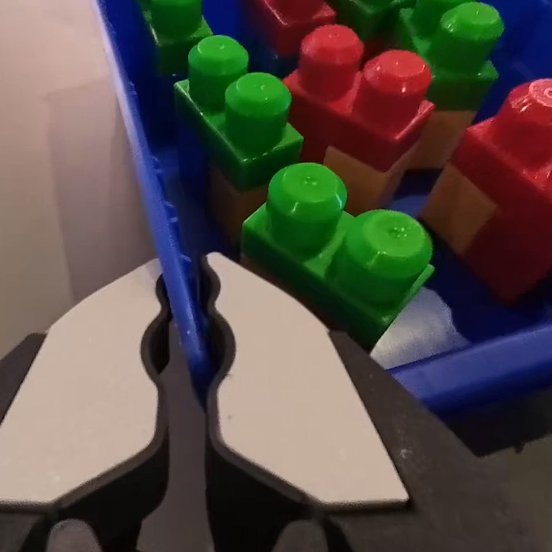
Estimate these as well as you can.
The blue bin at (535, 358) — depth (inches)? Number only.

6.3

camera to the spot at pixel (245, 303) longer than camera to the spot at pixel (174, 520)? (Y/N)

N

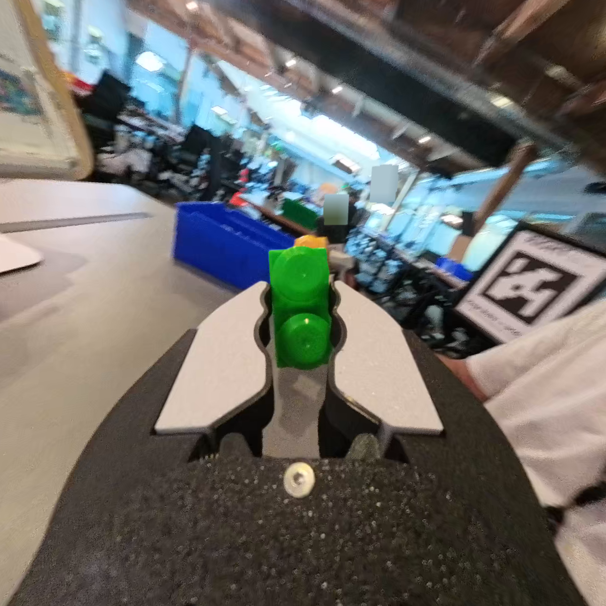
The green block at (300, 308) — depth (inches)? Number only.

5.0

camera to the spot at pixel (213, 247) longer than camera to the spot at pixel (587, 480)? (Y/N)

Y

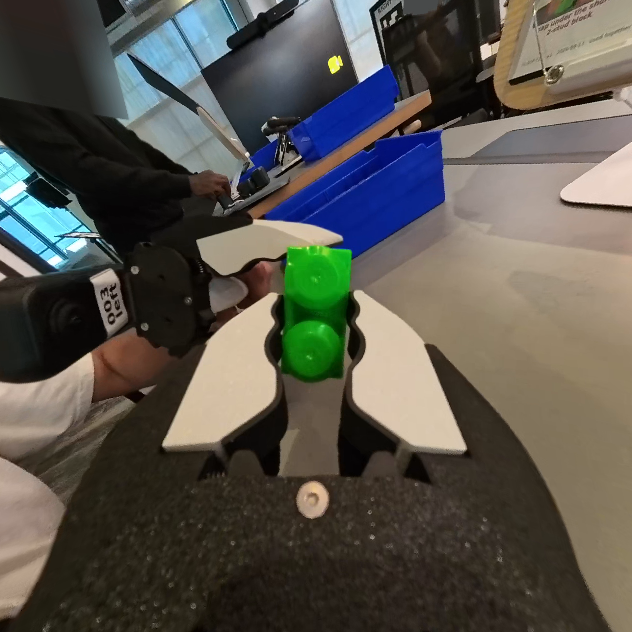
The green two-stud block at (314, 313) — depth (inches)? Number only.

4.8

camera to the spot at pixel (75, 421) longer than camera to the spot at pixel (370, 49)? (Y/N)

N

